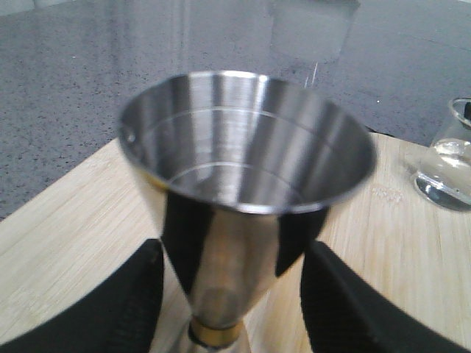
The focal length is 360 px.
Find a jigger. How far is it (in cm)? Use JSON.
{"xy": [249, 154], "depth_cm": 9.5}
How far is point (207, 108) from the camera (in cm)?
7.9
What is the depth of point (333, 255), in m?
0.102
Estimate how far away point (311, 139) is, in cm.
8.5
